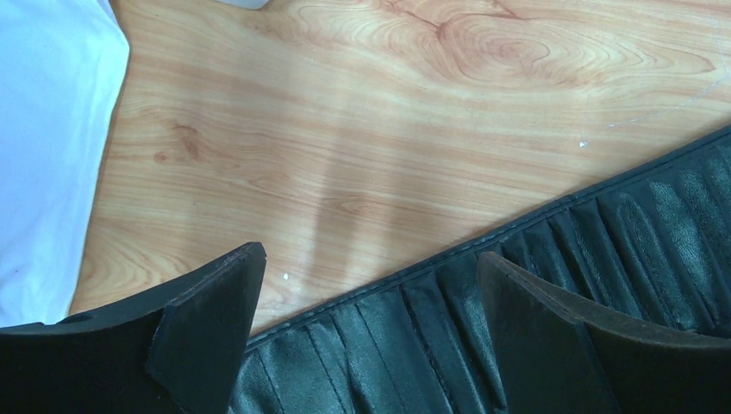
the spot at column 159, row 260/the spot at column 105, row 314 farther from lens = spot at column 159, row 260
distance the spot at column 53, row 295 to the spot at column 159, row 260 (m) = 0.065
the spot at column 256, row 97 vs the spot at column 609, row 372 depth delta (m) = 0.150
